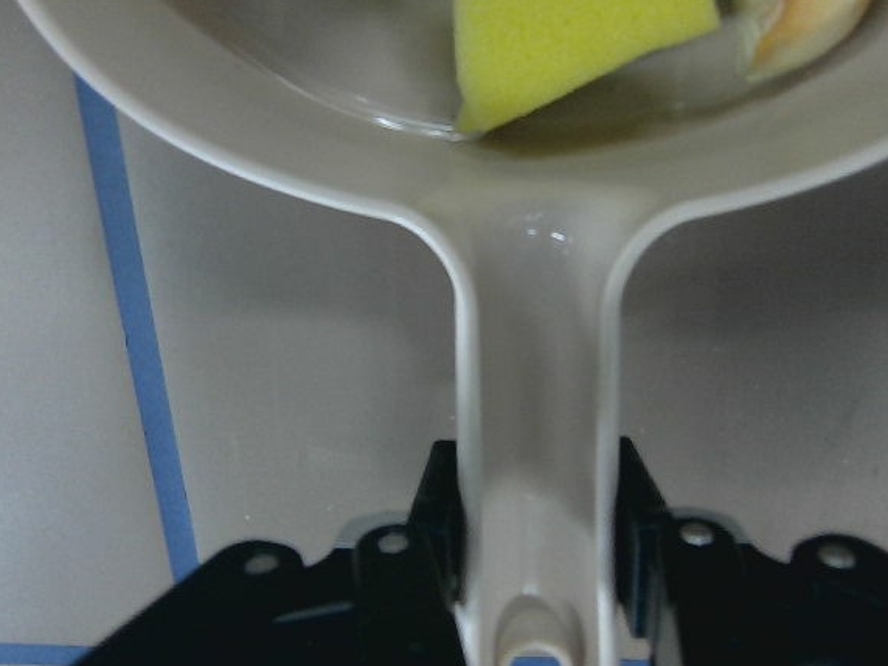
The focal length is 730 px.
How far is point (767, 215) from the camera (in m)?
0.191
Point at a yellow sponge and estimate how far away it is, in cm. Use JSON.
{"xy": [555, 5], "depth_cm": 15.3}
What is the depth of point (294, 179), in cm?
14.1
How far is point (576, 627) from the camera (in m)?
0.142
